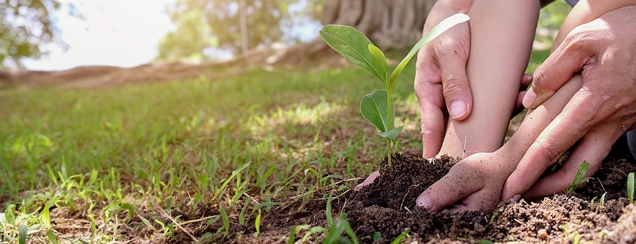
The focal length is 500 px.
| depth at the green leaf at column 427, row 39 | 0.351 meters |
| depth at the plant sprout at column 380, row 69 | 0.401 meters |
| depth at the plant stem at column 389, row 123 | 0.403 meters |
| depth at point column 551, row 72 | 0.402 meters |
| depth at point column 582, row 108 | 0.377 meters |
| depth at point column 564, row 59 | 0.394 meters |
